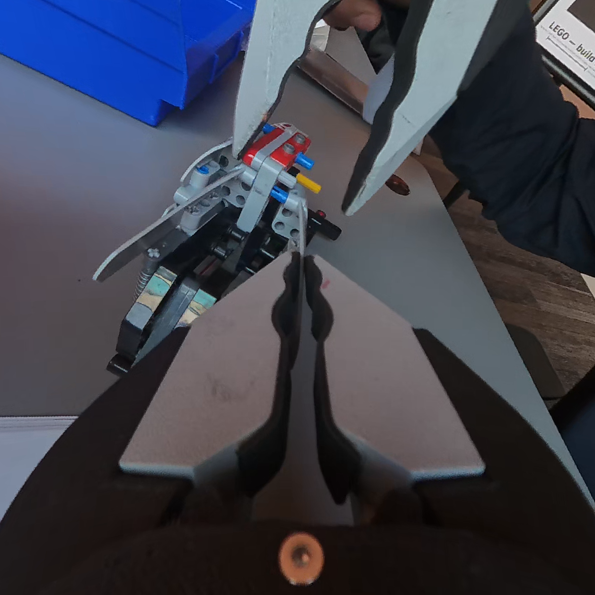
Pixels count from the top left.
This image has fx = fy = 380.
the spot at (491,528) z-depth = 6 centimetres
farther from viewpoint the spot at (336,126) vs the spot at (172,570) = The spot at (336,126)
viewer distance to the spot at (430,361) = 9 centimetres
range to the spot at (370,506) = 7 centimetres
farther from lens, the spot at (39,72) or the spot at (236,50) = The spot at (236,50)
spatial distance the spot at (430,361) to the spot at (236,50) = 37 centimetres
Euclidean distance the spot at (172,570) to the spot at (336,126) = 45 centimetres
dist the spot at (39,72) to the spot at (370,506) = 34 centimetres
